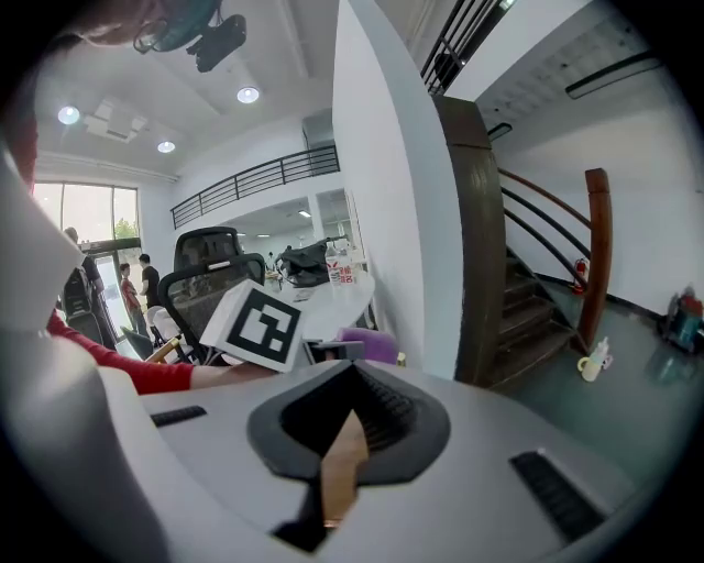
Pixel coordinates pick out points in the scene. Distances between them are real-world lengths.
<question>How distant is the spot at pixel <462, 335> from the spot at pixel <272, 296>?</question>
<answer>Approximately 0.434m.</answer>
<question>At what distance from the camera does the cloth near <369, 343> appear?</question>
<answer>Approximately 0.242m.</answer>
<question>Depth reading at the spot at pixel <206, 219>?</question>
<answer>Approximately 3.593m.</answer>
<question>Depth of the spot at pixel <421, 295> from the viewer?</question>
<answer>Approximately 0.354m.</answer>
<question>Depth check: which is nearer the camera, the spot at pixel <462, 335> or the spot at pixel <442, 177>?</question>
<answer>The spot at pixel <442, 177>.</answer>
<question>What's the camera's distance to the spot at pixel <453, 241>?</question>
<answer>Approximately 0.315m.</answer>
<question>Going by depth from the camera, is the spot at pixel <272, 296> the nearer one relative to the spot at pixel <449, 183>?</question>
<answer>Yes.</answer>
